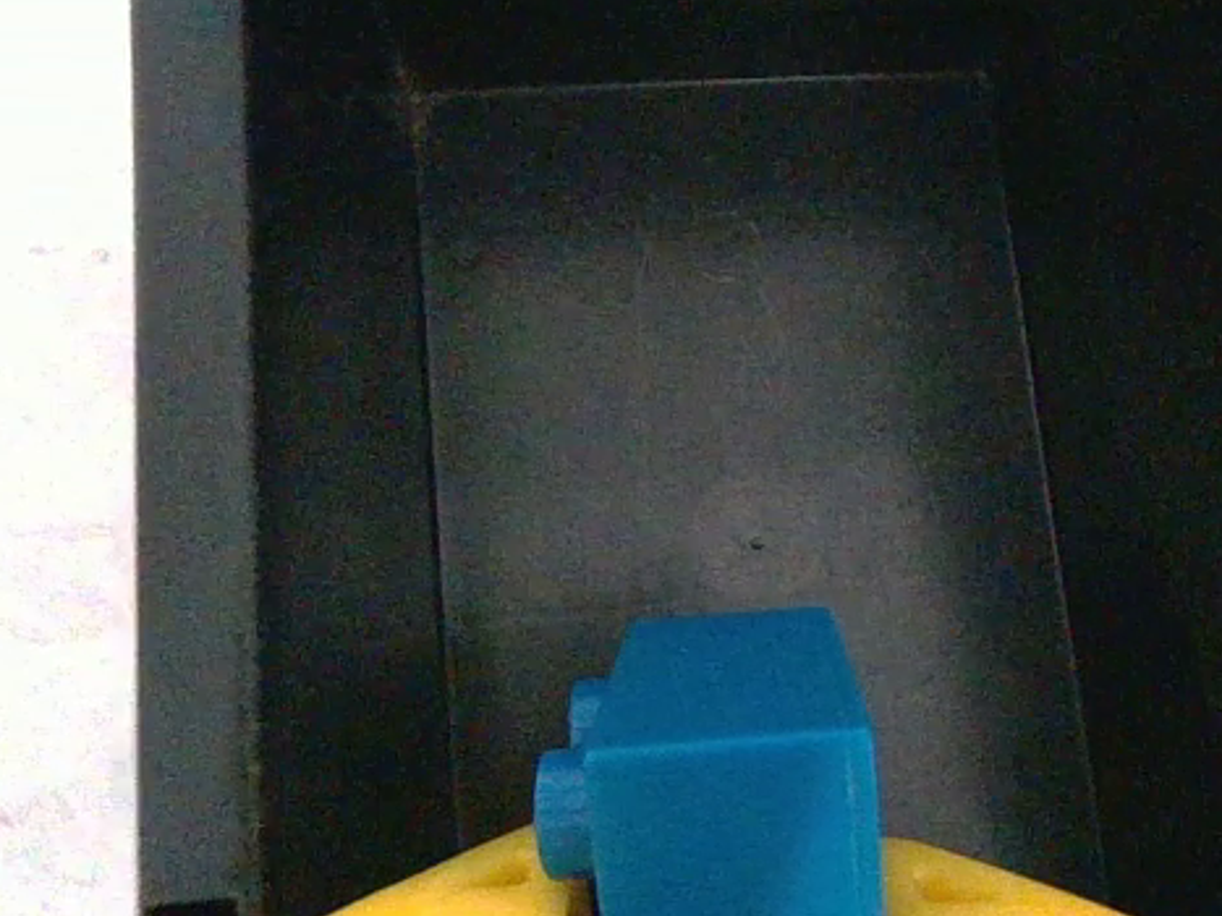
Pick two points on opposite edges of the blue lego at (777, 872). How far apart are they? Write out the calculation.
Real span ≈ 1.9 cm
Edge pixels: (594, 884), (884, 866)
Apparent span = √((884 - 594)² + (884 - 866)²) = 291 px
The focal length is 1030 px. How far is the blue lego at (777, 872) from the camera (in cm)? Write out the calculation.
Distance = focal length × real span / apparent span = 1030 × 1.9 / 291 = 6.7 cm
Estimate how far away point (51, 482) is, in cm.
15.4
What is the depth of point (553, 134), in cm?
16.7
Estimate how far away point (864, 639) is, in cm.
16.0
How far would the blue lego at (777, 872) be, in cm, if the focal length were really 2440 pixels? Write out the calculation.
Distance = focal length × real span / apparent span = 2440 × 1.9 / 291 = 15.9 cm
